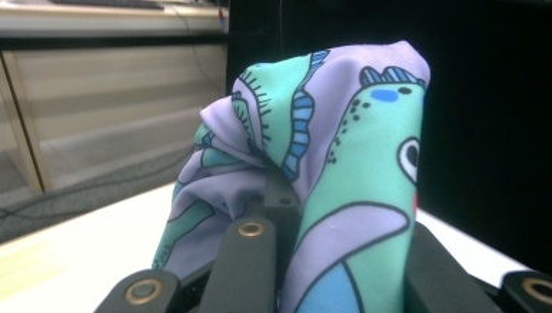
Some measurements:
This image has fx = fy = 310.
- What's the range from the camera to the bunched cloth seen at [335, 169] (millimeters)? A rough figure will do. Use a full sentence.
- The bunched cloth seen at [335, 169] is at a depth of 76 mm.
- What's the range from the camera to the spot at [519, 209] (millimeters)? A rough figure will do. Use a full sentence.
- The spot at [519, 209] is at a depth of 956 mm.
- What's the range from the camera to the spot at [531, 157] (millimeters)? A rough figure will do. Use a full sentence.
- The spot at [531, 157] is at a depth of 899 mm.
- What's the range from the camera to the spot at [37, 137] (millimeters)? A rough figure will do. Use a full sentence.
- The spot at [37, 137] is at a depth of 1238 mm.
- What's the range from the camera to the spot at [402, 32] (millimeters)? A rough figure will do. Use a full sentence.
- The spot at [402, 32] is at a depth of 1100 mm.
